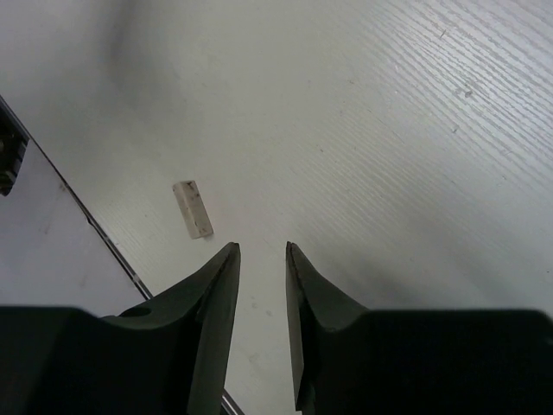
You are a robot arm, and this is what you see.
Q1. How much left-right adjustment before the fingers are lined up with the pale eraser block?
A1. Just about 3.0 inches left.

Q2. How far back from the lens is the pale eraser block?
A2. It's roughly 12.3 inches from the lens.

